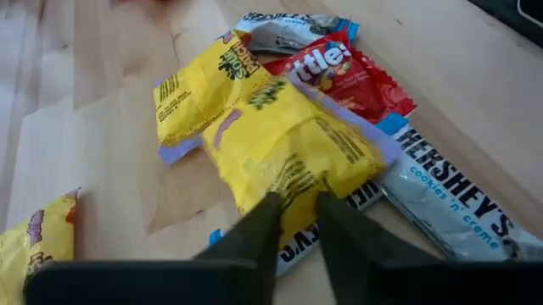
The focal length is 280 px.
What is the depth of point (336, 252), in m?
0.08
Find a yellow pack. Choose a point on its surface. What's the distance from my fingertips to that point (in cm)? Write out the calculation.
Where the fingertips would meet: at (299, 203), depth ≈ 11.0 cm
Yellow pack: at (223, 75), depth ≈ 15.0 cm
Ahead = object depth − fingertip depth = 15.0 − 11.0 = 4.0 cm
Right of the fingertips ≈ -3.8 cm
Down from the fingertips ≈ -6.2 cm
Straight-line distance = √(ahead² + right² + down²) = √(4.0² + (-3.8)² + (-6.2)²) = 8.3 cm
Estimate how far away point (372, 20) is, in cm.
18.1
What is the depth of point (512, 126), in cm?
12.7
